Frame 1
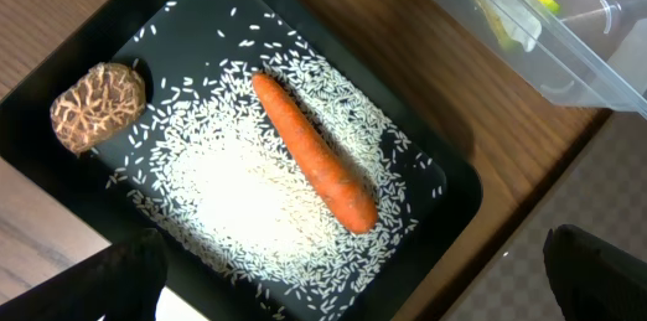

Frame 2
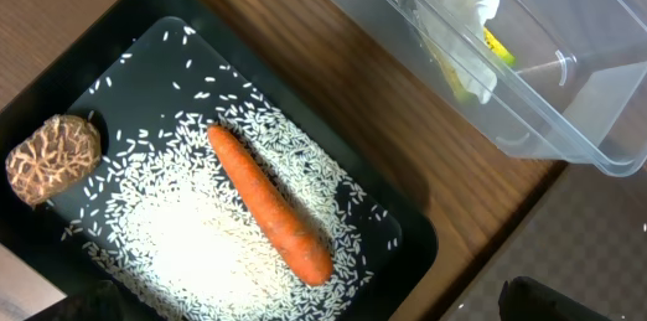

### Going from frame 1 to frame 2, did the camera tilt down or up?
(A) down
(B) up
B

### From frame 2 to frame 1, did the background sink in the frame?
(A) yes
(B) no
B

